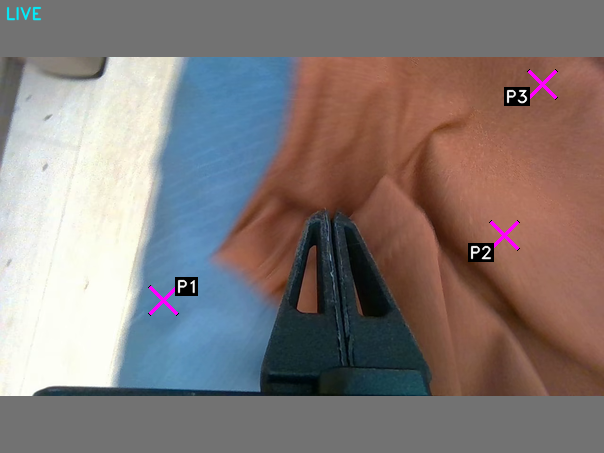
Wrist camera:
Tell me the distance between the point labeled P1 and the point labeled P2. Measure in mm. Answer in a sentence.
It's about 182 mm.
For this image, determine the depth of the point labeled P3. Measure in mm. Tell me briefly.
Somewhere near 153 mm.
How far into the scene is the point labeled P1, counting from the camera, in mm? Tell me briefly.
Looks like 166 mm.
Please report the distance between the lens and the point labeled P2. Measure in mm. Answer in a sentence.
I'd estimate 155 mm.
